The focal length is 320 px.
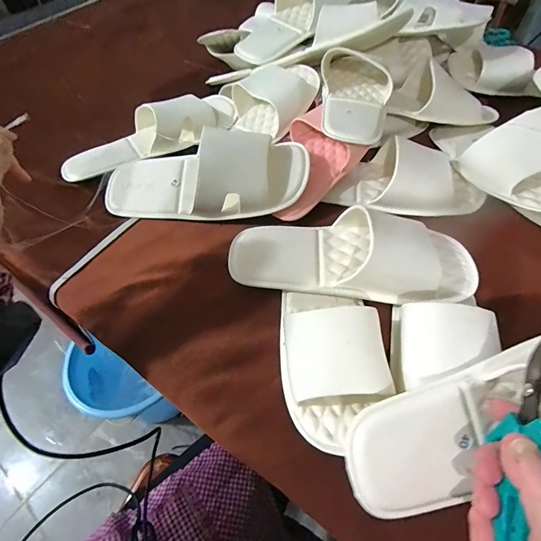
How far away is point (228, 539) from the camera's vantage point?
42.1 centimetres

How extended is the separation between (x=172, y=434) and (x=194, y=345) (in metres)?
0.834

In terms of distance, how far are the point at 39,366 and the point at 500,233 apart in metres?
1.429

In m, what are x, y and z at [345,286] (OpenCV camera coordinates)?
(0.077, 0.016, 0.331)

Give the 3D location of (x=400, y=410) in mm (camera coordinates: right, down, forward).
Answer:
(99, 107, 244)

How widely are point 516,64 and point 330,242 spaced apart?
473 mm

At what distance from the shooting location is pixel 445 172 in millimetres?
417

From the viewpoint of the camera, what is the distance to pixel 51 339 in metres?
1.235

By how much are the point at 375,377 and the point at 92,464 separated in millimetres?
1085

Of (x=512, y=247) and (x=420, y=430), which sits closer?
(x=420, y=430)

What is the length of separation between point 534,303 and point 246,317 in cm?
31.9

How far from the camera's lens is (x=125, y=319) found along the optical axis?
354 millimetres

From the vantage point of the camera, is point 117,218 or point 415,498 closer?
point 415,498

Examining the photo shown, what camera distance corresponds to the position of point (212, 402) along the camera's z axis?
0.993ft

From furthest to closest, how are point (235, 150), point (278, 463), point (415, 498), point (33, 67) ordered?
point (33, 67), point (235, 150), point (278, 463), point (415, 498)

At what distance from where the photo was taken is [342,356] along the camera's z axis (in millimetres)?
273

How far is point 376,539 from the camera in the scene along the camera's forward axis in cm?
24.0

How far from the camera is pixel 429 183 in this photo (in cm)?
41.5

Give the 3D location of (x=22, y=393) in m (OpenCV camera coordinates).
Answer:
(-0.833, 0.411, 1.076)

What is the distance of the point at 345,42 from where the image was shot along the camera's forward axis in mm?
453

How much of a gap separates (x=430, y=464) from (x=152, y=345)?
27.1 centimetres

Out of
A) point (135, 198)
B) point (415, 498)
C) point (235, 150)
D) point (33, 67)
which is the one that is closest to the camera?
point (415, 498)

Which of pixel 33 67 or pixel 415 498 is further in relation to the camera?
pixel 33 67
